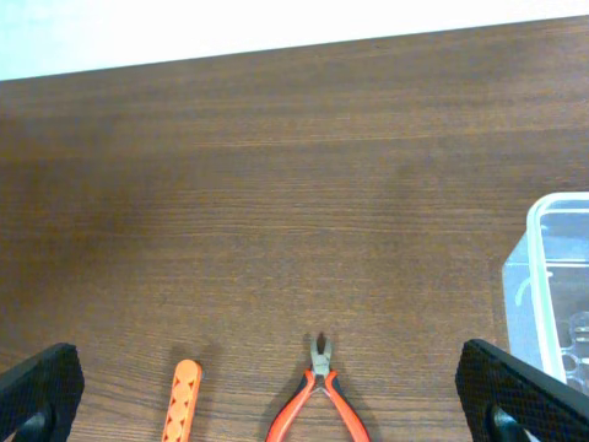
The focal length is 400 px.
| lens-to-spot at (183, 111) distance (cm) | 47.7 |
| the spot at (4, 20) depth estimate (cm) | 47.3 |
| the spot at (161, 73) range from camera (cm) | 51.3 |
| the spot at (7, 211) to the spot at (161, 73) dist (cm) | 25.5 |
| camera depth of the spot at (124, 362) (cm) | 35.3 |
